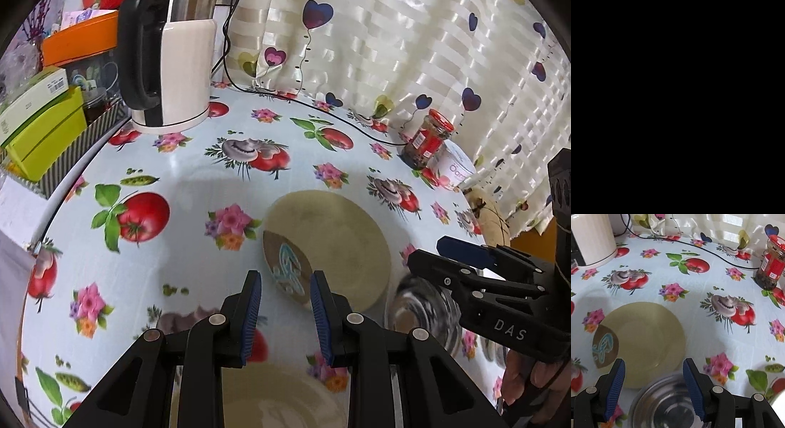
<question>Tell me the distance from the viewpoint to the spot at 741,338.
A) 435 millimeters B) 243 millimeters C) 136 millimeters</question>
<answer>B)</answer>
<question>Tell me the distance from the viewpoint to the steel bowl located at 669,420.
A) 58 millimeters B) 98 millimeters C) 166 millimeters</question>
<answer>C)</answer>
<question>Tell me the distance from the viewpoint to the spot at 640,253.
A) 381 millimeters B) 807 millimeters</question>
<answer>A)</answer>
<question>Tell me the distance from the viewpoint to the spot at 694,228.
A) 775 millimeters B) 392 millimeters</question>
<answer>B)</answer>
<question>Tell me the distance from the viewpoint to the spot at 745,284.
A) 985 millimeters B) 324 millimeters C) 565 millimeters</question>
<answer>B)</answer>
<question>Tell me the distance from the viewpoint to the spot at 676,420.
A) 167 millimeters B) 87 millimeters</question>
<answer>A)</answer>
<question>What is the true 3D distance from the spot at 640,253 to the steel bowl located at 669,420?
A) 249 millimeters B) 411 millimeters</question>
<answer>B)</answer>
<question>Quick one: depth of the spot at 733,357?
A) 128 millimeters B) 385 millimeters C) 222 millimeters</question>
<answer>C)</answer>
